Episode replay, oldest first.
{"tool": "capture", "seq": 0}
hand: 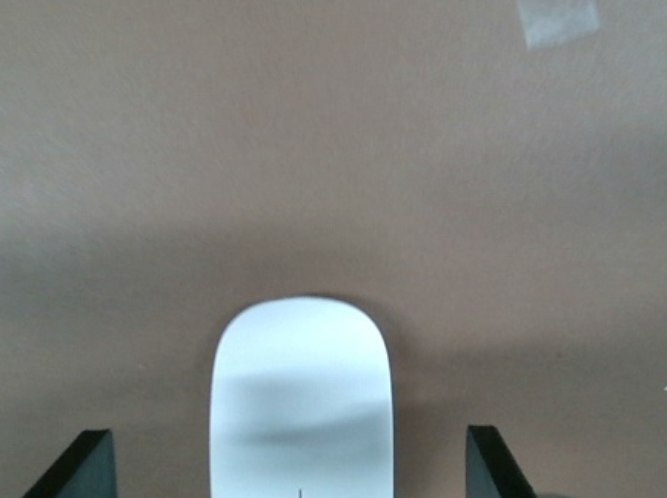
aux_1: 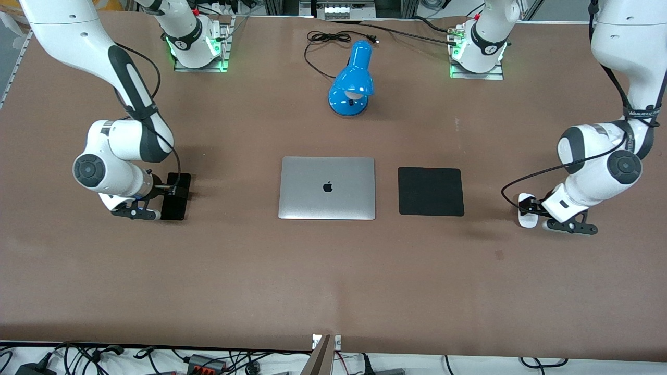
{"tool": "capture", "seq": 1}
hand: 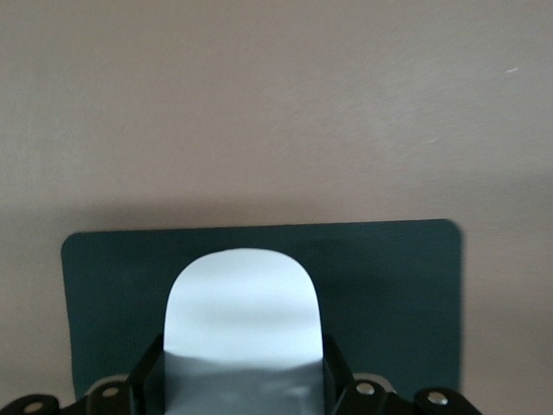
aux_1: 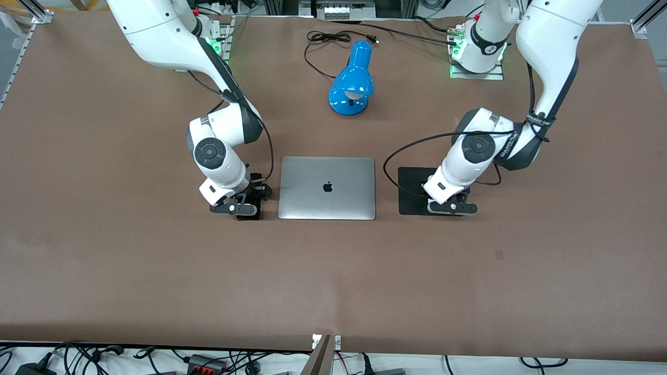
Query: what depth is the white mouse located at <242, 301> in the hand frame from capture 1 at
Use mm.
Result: 148 millimetres
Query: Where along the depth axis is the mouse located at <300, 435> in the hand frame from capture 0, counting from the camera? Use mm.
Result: 202 millimetres
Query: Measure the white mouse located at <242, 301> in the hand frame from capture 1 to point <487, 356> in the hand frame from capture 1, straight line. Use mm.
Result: 136 millimetres
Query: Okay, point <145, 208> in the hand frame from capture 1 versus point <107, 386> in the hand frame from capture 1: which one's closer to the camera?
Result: point <107, 386> in the hand frame from capture 1
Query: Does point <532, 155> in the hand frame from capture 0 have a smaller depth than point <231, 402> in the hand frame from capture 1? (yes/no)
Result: no
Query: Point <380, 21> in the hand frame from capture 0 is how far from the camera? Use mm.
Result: 187 millimetres
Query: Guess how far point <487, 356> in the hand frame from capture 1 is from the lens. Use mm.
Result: 195 millimetres
